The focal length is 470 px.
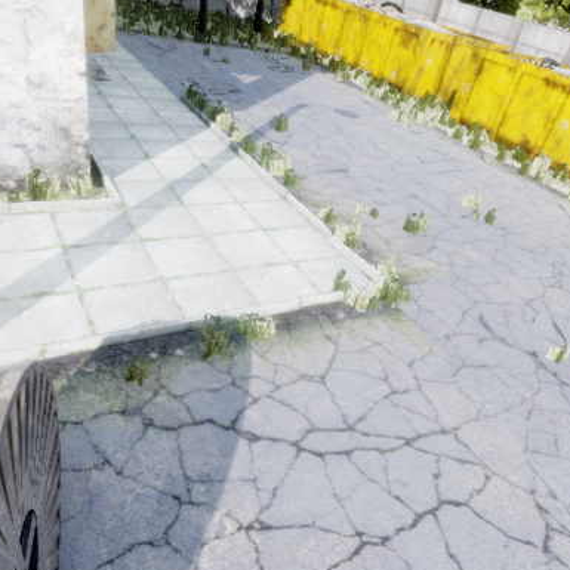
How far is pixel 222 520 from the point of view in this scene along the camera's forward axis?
3.78m

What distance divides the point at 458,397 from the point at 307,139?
29.0ft

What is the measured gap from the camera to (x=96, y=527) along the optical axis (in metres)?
3.58

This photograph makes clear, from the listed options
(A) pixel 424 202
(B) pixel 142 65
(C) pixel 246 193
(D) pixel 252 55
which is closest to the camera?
(C) pixel 246 193

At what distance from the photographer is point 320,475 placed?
427cm

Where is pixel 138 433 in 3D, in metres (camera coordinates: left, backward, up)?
(1.31, -4.32, -1.34)

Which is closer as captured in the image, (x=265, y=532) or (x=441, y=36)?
(x=265, y=532)

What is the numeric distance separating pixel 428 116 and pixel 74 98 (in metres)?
12.9

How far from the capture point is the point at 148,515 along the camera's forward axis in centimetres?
372

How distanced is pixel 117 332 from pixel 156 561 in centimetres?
241

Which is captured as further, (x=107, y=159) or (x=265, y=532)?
(x=107, y=159)

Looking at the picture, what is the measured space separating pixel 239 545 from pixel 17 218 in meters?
5.51

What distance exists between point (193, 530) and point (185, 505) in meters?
0.22

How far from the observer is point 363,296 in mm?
6799

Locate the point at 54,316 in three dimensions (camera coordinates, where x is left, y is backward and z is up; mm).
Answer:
(2537, -5367, -351)

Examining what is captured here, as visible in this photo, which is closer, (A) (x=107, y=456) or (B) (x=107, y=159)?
(A) (x=107, y=456)

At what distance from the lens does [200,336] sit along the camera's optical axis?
534cm

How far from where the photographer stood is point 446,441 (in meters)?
4.86

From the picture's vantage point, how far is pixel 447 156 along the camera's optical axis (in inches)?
546

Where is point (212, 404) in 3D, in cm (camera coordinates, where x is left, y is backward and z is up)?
(71, -473, -120)

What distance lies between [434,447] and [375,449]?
2.17ft

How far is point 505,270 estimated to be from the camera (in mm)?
8455

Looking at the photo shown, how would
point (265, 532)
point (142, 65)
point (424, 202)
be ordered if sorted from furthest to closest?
point (142, 65), point (424, 202), point (265, 532)
